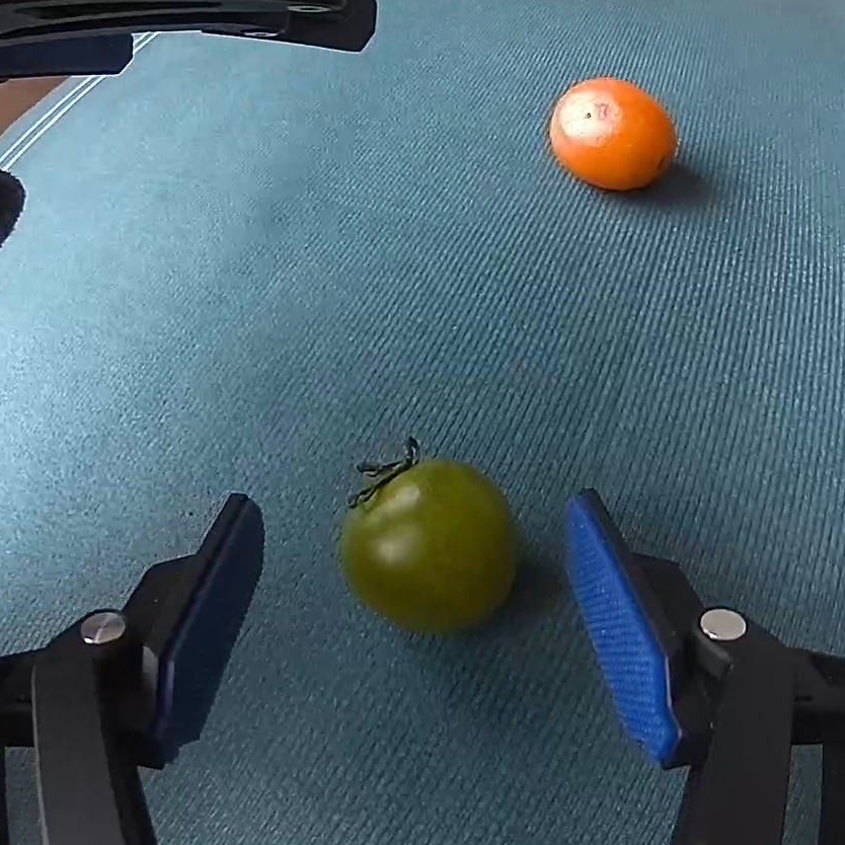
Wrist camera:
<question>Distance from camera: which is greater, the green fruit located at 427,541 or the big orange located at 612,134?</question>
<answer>big orange</answer>
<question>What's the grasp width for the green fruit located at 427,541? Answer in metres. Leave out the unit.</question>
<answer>0.034</answer>
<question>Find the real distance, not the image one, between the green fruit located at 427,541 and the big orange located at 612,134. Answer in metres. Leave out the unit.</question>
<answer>0.134</answer>
